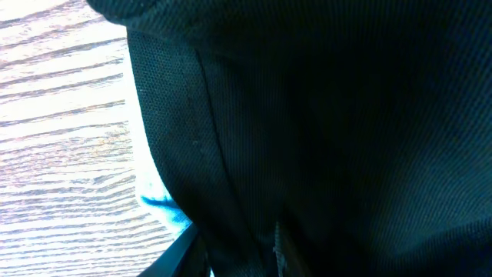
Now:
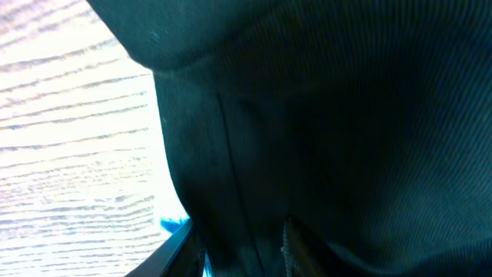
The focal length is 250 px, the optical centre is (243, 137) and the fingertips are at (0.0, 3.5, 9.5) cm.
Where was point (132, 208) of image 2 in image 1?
[113, 190]
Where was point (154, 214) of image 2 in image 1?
[136, 196]
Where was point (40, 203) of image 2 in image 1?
[13, 186]
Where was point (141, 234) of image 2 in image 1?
[123, 217]
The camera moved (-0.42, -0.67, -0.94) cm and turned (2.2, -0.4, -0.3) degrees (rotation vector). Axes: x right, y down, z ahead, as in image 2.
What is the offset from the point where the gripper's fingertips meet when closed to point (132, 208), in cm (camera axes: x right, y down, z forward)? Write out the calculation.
In image 1: (113, 190)
Lens distortion: small
With the camera's turn undone = (113, 190) rotated by (-2.2, 0.4, 0.3) degrees = (114, 199)
Disparity in x = 114 - 132 = -18 px
Pixels from centre = 114 - 243 = -129 px
Depth = (focal length * move right - pixels from centre * move ahead) / disparity = (250 * (-0.42) - (-129) * (-0.94)) / (-18) = (-105 - 121.26) / (-18) = -226.26 / (-18) = 12.6 cm
Right of the camera = (x - centre x) * depth / focal length = (132 - 243) * 12.6 / 250 = -5.6 cm
Down from the camera = (y - centre y) * depth / focal length = (208 - 137) * 12.6 / 250 = 3.6 cm
Offset = (right, down, depth) - fingertips = (-5.6, 3.6, 12.6) - (0.0, 3.5, 9.5) = (-5.6, 0.1, 3.1) cm
Between the fingers? no
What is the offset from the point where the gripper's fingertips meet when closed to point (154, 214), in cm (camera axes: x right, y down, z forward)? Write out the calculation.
In image 1: (136, 196)
Lens distortion: small
With the camera's turn undone = (136, 196) rotated by (-2.2, 0.4, 0.3) degrees = (137, 205)
Disparity in x = 137 - 154 = -17 px
Pixels from centre = 137 - 243 = -106 px
Depth = (focal length * move right - pixels from centre * move ahead) / disparity = (250 * (-0.42) - (-106) * (-0.94)) / (-17) = (-105 - 99.64) / (-17) = -204.64 / (-17) = 12.0 cm
Right of the camera = (x - centre x) * depth / focal length = (154 - 243) * 12.0 / 250 = -4.3 cm
Down from the camera = (y - centre y) * depth / focal length = (214 - 137) * 12.0 / 250 = 3.7 cm
Offset = (right, down, depth) - fingertips = (-4.3, 3.7, 12.0) - (0.0, 3.5, 9.5) = (-4.3, 0.2, 2.5) cm
Between the fingers? no
